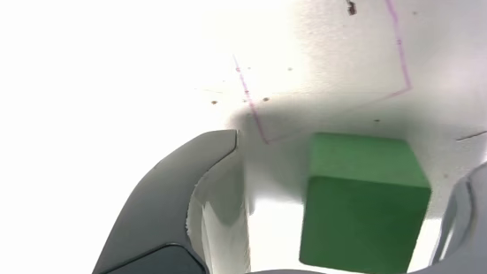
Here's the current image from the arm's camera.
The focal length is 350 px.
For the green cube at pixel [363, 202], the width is 40 millimeters.
